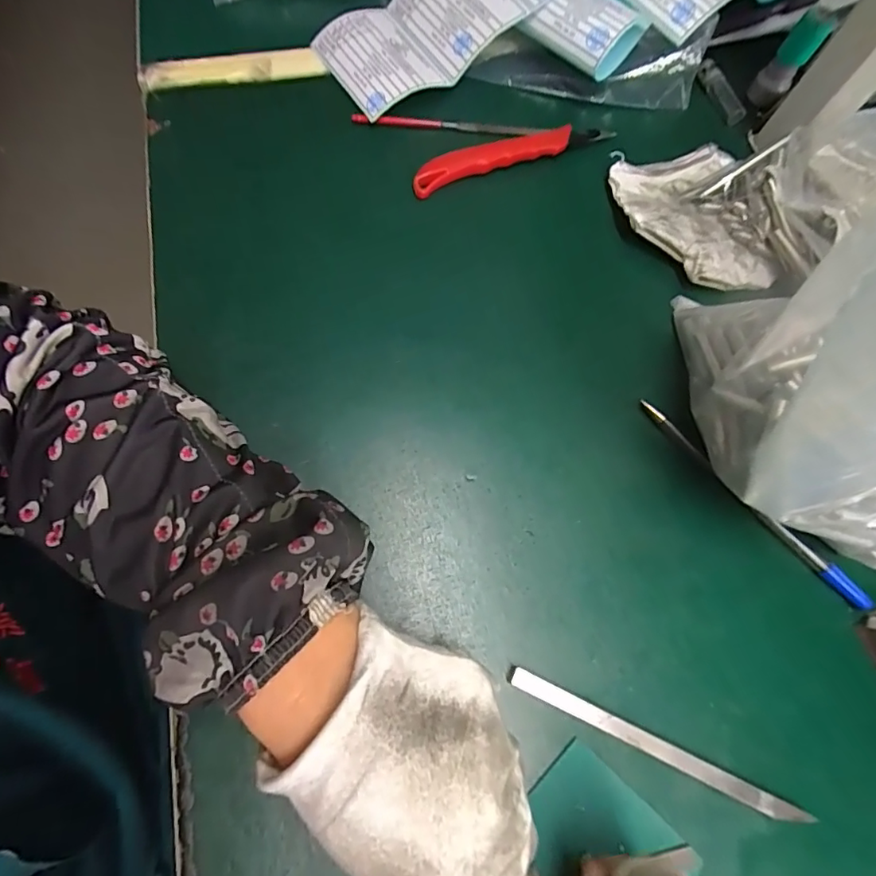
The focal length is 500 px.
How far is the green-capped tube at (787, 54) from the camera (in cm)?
35.5
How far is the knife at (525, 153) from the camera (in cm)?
34.8
